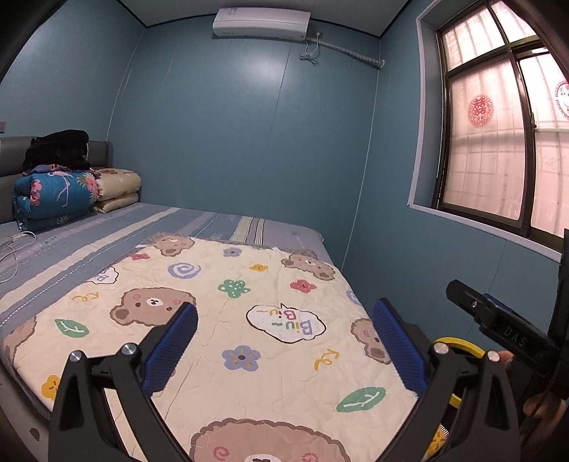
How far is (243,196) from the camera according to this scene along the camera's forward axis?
6.074 ft

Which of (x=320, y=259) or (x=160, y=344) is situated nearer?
(x=160, y=344)

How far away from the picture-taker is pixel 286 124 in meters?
1.679

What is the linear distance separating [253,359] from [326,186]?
1657 mm

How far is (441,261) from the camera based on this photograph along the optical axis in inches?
28.93

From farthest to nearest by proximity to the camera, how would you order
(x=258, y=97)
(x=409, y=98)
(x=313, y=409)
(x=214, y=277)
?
(x=258, y=97)
(x=409, y=98)
(x=214, y=277)
(x=313, y=409)

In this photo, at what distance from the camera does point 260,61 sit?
149.7 cm

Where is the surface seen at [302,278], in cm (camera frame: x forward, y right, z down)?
(75.6, 6.2, 13.0)

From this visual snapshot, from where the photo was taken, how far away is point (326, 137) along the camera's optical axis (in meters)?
1.708

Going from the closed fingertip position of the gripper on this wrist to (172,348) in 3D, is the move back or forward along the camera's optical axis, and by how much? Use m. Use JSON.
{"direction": "back", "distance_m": 0.047}

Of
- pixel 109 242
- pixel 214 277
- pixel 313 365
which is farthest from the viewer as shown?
pixel 109 242

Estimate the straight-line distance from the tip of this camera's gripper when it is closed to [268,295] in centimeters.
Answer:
52.3

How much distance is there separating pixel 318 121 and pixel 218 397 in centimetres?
193.8

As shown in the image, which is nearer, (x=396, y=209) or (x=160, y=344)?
(x=160, y=344)

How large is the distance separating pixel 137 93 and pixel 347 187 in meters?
2.399

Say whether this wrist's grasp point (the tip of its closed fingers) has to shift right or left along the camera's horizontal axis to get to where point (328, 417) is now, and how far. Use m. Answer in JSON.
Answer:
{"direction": "right", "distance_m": 0.071}

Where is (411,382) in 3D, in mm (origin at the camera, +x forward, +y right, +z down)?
(67, 54, 60)

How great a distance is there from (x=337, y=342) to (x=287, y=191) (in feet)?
5.020

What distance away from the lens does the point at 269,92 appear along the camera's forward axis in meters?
1.593

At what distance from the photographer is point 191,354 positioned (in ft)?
1.189

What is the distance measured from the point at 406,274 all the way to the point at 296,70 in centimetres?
187.3

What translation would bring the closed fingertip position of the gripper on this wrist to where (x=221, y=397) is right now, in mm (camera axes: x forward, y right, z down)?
(148, -103, 219)

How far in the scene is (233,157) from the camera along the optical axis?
69.15 inches

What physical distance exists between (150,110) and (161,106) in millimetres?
128

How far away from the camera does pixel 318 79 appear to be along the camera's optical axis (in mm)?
1553

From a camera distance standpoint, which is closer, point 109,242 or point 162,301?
point 162,301

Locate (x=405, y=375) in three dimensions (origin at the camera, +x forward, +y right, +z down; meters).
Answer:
(0.073, 0.054, 0.059)
